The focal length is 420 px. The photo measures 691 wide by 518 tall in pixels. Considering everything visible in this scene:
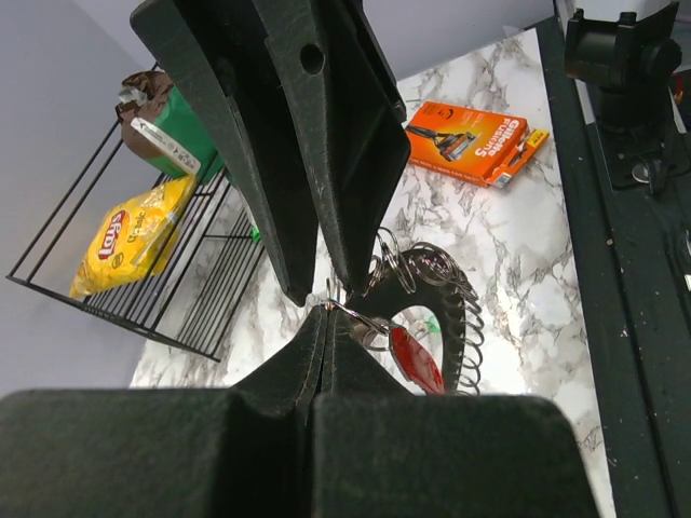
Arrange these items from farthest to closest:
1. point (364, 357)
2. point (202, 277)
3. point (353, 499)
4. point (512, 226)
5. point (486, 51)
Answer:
point (202, 277) > point (486, 51) > point (512, 226) > point (364, 357) > point (353, 499)

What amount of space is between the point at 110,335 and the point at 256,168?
0.702 meters

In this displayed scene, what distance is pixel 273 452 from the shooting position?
0.049 m

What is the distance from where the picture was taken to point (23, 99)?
647mm

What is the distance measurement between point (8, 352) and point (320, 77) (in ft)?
2.248

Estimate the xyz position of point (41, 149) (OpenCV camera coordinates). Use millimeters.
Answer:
(-486, -182, 662)

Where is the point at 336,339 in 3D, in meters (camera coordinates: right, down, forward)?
(-0.003, 0.020, 0.111)

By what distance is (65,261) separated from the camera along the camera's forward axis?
0.669 m

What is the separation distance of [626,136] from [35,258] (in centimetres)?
81.6

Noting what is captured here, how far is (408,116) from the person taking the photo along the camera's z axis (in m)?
0.700

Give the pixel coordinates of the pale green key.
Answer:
(432, 324)

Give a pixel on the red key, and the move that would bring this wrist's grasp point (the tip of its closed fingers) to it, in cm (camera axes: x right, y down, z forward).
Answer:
(416, 362), offset (3.6, 2.4, 3.4)

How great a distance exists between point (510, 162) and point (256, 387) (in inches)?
20.67

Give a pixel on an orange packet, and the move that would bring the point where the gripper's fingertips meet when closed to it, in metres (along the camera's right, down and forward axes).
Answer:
(475, 140), offset (0.178, -0.185, 0.419)

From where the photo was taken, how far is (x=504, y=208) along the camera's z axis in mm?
519

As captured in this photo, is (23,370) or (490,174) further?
(23,370)

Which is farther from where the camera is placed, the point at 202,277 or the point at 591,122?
the point at 202,277

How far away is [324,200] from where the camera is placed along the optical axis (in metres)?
0.148

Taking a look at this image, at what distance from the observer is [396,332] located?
175 mm

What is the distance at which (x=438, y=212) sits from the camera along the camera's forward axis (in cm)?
56.9
